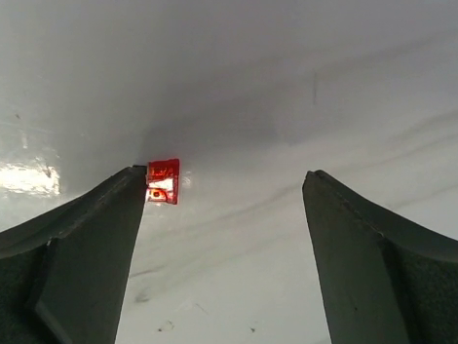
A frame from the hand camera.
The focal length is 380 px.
(1) Which way is the tiny red fuse from the gripper, left or right?
Solution: left
